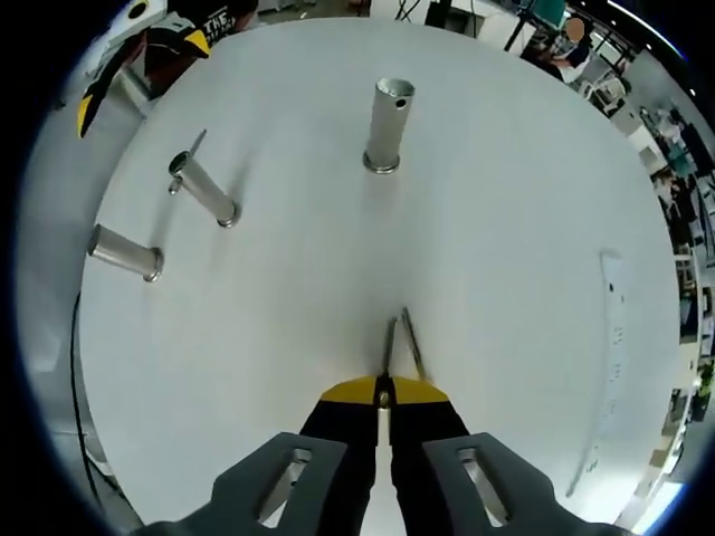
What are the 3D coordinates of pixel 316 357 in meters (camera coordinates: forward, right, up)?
(0.117, -0.029, -0.044)

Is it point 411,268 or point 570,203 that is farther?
point 570,203

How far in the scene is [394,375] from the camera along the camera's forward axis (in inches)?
4.65

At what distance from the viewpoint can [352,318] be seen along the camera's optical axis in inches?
4.84

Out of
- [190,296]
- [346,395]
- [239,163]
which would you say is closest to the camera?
[346,395]

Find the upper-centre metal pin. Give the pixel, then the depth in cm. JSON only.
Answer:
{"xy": [388, 122], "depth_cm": 10.6}

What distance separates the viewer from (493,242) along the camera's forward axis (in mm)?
140

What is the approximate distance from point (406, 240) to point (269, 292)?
8.2cm

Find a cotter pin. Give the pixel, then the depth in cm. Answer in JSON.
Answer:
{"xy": [412, 341], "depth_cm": 12.3}

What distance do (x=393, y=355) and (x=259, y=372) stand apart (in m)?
0.074

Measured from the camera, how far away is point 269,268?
0.125 m

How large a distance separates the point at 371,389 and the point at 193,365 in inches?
4.34

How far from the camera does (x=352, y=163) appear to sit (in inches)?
5.66

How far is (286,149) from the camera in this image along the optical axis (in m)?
0.143

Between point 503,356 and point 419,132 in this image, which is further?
point 419,132

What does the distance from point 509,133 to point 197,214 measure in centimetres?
27.3

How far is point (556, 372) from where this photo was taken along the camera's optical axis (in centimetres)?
12.5

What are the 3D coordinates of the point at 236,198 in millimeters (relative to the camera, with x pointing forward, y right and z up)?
(132, -89, 50)

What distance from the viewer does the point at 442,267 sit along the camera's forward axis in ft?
0.437
